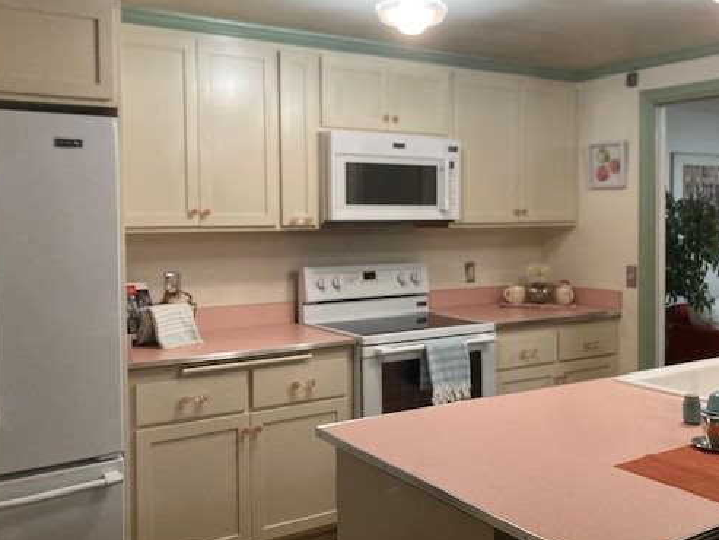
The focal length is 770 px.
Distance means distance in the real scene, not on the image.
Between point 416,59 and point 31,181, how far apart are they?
1.97 m

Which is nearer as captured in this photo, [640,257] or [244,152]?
[244,152]

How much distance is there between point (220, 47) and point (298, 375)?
1.39m

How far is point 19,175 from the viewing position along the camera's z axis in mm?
2414

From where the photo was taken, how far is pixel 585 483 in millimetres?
1493

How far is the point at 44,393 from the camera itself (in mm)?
2486

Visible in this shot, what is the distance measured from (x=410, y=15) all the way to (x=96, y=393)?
1.62 m

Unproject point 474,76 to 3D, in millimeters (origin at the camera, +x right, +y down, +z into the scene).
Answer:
(591, -991, 3919)

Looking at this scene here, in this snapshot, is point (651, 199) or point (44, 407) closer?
point (44, 407)

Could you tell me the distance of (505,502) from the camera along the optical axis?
140 centimetres

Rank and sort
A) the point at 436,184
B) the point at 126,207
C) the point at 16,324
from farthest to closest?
the point at 436,184, the point at 126,207, the point at 16,324

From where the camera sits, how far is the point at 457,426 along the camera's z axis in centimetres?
191

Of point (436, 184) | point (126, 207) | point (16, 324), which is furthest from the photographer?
point (436, 184)

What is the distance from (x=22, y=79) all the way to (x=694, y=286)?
159 inches

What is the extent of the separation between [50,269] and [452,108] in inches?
84.6

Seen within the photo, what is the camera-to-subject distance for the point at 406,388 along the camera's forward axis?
335 centimetres

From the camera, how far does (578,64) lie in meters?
4.10

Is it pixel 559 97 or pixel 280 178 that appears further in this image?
pixel 559 97

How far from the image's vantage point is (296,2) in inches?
115

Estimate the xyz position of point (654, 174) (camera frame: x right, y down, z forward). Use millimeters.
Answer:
(1539, -499, 3953)

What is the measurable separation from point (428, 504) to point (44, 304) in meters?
1.46

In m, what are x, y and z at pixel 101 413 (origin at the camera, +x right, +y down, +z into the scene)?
(-0.85, 0.47, 2.60)

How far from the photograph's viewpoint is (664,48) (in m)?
3.68
